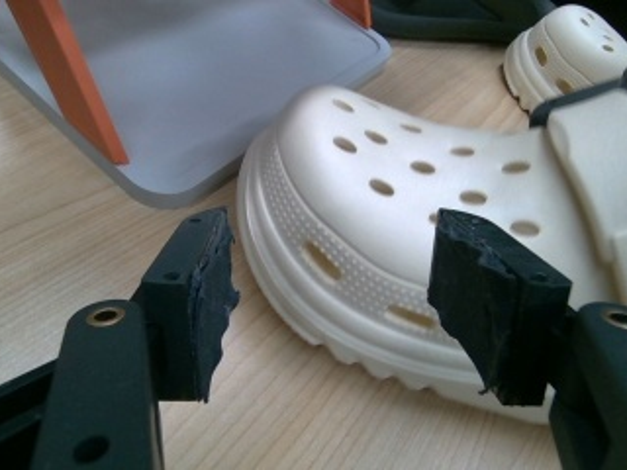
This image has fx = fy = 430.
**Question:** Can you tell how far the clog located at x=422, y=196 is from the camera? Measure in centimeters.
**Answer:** The camera is 16.9 centimeters from the clog located at x=422, y=196.

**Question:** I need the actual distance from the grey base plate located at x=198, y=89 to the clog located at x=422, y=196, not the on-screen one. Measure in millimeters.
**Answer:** ~149 millimeters

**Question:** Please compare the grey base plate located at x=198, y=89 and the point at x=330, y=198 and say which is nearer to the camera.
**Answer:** The point at x=330, y=198.

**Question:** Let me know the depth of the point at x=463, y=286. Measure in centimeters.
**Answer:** About 9.0 centimeters.

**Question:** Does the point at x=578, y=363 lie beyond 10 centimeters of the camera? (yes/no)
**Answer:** No.

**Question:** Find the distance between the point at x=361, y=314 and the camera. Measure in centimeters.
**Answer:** Maybe 16.6 centimeters.

